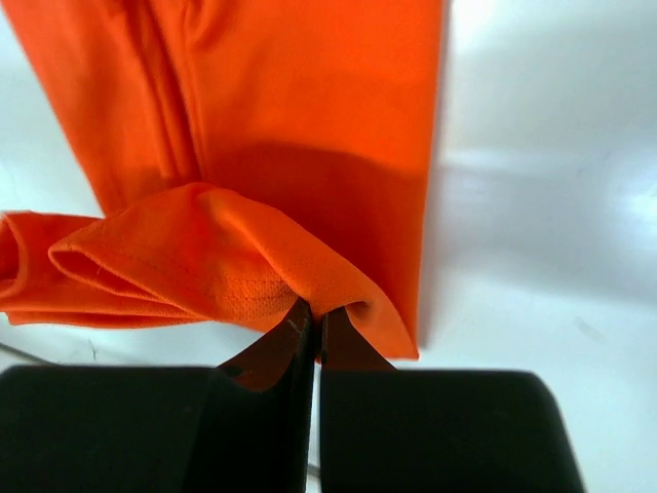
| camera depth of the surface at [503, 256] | 18.5 cm |
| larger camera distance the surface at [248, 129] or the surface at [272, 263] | The surface at [248, 129] |
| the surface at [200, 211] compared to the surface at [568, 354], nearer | The surface at [200, 211] |
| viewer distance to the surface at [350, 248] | 20.2 cm |
